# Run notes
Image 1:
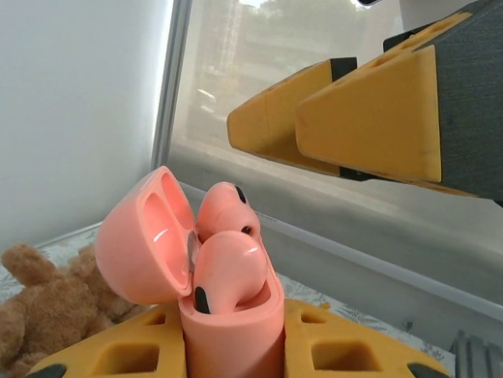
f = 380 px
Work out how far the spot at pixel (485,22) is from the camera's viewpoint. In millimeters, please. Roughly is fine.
roughly 99 mm
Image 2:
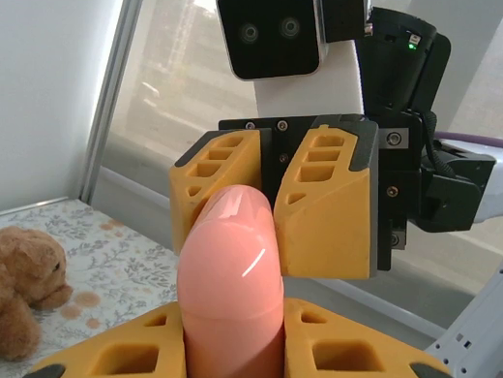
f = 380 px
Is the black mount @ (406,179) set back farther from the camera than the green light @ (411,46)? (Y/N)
N
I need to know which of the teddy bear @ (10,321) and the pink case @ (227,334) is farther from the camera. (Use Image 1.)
the teddy bear
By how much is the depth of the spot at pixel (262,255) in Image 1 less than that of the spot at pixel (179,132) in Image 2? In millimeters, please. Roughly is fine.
833 mm
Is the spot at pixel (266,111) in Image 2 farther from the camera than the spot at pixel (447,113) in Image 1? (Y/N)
Y
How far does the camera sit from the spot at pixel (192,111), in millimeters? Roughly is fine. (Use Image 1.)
roughly 956 mm
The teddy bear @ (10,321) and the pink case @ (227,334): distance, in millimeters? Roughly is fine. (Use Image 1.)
roughly 438 mm
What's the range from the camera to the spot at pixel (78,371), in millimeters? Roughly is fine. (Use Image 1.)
roughly 63 mm
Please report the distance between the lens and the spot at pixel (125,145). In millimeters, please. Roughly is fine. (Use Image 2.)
roughly 966 mm
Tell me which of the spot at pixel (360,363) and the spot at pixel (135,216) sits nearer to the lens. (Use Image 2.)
the spot at pixel (360,363)
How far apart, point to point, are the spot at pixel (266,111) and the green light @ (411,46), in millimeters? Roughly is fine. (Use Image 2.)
roughly 104 mm
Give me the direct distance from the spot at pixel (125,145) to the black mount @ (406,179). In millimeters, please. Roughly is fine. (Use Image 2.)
roughly 899 mm
